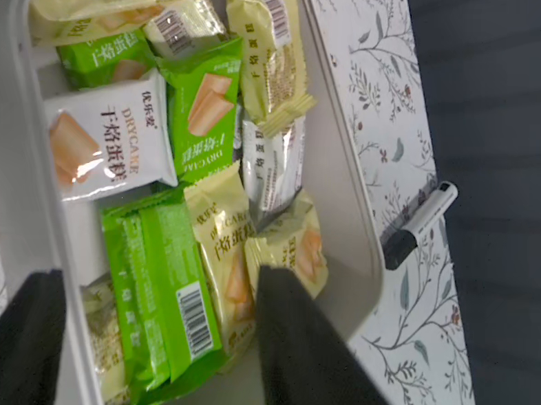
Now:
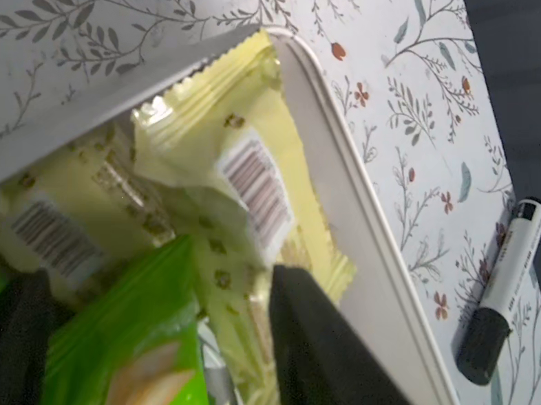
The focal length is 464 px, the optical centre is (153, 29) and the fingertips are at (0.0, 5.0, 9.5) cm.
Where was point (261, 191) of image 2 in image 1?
[278, 14]
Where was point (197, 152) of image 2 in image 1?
out of view
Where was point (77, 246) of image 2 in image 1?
[183, 39]
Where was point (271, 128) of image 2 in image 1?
out of view
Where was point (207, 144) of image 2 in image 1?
out of view
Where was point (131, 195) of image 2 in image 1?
[213, 20]
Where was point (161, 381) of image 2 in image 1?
[221, 100]
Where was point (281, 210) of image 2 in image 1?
[285, 28]
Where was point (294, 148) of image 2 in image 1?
[295, 9]
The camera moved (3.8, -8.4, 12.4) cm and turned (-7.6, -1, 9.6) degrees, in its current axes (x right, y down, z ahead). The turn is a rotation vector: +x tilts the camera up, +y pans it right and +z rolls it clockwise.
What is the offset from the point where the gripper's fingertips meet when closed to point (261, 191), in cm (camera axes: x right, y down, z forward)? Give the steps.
In image 1: (278, 14)
Lens distortion: small
Corrected for the turn = (278, 14) rotated by (7.6, 1, -9.6) degrees = (279, -70)
Shift in y = -70 - 191 = -261 px
Pixels from centre = -70 - 29 = -99 px
Depth = (focal length · move down - pixels from centre · move ahead) / shift = (464 · (-8.4) - (-99) · 12.4) / (-261) = (-3897.6 - (-1227.6)) / (-261) = -2670 / (-261) = 10.2 cm
Right of the camera ≈ 2.4 cm
Down from the camera ≈ 3.3 cm
Offset = (right, down, depth) - fingertips = (2.4, 3.3, 10.2) - (0.0, 5.0, 9.5) = (2.4, -1.7, 0.7) cm
Would the fingertips close on that exact spot? maybe
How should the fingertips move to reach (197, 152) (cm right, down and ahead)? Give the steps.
In image 1: out of view, so can't triangulate
Depth ≈ 10.5 cm
Right of the camera ≈ 1.0 cm
Down from the camera ≈ 2.6 cm
Offset = (right, down, depth) - fingertips = (1.0, 2.6, 10.5) - (0.0, 5.0, 9.5) = (1.0, -2.4, 1.0) cm
Would the fingertips close on that exact spot? no
